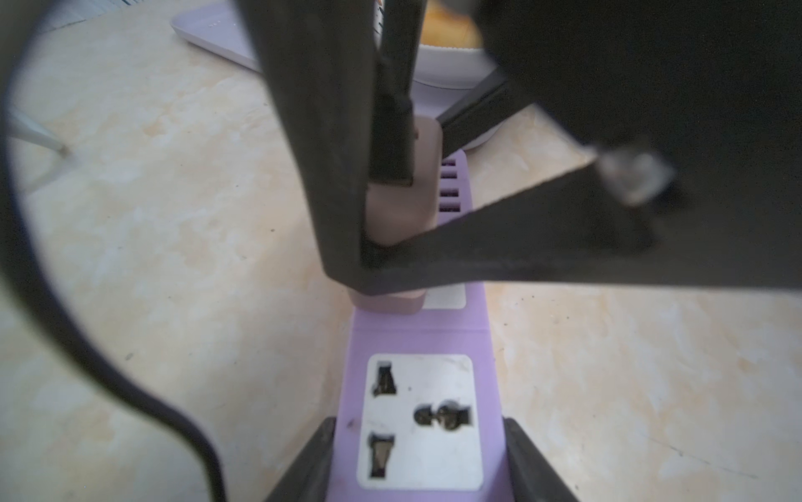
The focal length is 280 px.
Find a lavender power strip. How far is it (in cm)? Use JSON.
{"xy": [432, 331], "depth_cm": 9.0}
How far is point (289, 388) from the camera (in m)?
0.107
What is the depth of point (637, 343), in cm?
12.3
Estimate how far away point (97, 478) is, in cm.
9.1
